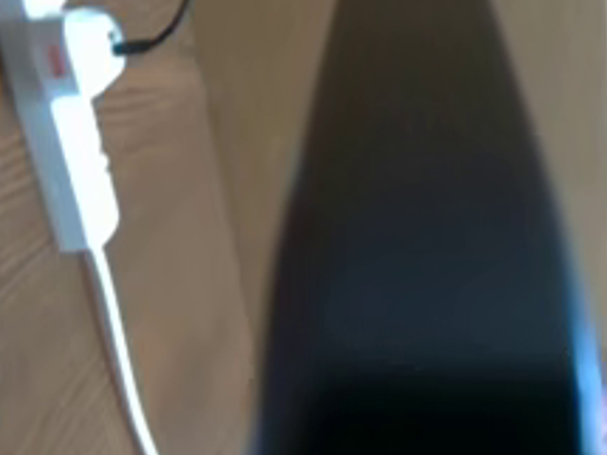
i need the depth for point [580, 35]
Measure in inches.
About 36.3 in.
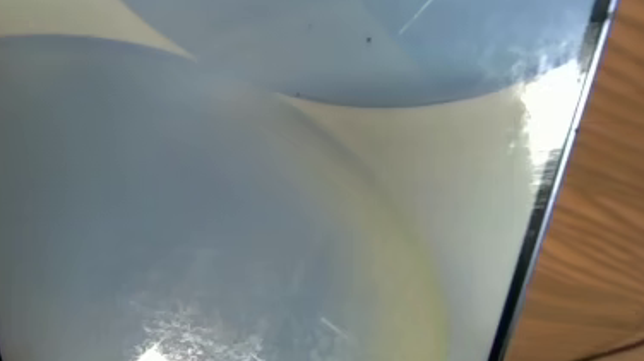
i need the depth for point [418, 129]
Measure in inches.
About 2.5 in.
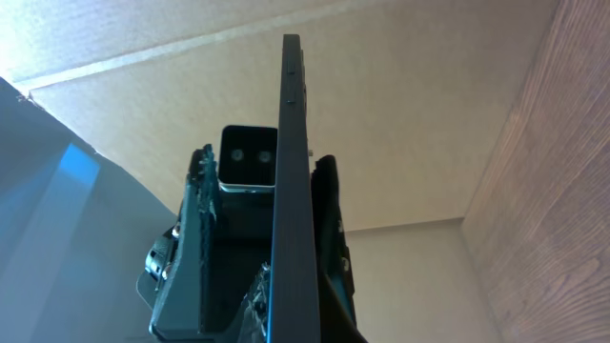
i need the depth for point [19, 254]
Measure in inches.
About 64.2 in.
